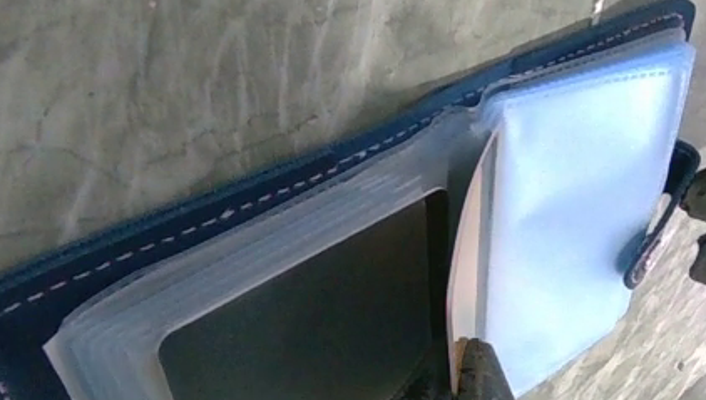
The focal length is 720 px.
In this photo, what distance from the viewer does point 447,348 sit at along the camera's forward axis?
13.0 cm

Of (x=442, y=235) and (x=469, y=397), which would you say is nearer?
(x=469, y=397)

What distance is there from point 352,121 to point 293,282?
29mm

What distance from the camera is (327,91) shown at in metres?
0.12

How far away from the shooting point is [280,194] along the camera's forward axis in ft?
0.39

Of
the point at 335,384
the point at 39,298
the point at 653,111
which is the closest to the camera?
the point at 39,298

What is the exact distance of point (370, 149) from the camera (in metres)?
0.13

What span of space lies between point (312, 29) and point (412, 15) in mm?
19

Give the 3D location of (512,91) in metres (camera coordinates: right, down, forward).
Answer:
(0.031, -0.021, 0.140)

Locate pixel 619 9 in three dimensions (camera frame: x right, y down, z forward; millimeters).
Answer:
(58, -42, 154)

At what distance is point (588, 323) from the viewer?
198 mm

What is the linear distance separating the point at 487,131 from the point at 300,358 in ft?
0.18

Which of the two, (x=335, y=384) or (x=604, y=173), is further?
(x=604, y=173)

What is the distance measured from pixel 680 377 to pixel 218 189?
274 millimetres

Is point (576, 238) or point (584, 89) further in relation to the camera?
point (576, 238)

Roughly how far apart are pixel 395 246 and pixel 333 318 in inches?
0.66

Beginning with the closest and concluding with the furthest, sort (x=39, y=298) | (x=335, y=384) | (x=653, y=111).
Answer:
(x=39, y=298), (x=335, y=384), (x=653, y=111)

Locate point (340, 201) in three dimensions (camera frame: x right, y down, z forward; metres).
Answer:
(-0.002, 0.000, 0.123)

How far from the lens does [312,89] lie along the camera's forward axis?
11.7cm

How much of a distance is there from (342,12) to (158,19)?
0.090 ft

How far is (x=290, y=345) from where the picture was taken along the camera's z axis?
0.399 ft

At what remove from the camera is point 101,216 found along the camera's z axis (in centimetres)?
10.6

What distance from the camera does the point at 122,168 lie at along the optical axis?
10.4 cm
